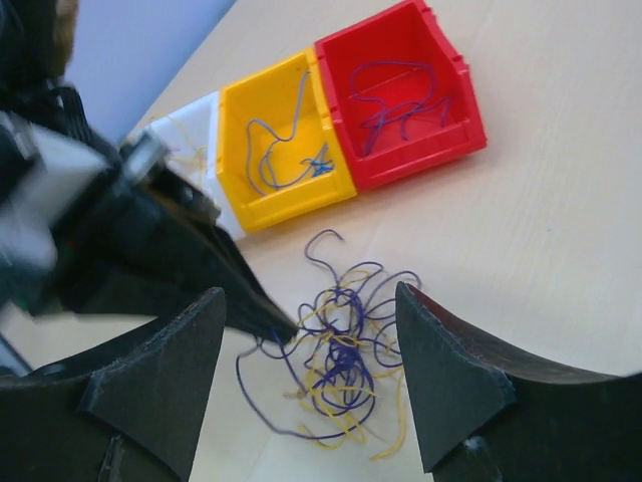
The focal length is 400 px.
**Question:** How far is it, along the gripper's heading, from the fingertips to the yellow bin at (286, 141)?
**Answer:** The axial distance from the jaws to the yellow bin at (286, 141) is 31.6 cm.

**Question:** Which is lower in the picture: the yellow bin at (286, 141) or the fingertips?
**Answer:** The fingertips are lower in the picture.

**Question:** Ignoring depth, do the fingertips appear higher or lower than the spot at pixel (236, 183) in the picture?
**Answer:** The fingertips are lower in the picture.

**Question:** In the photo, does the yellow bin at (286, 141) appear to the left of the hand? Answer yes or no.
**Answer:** Yes

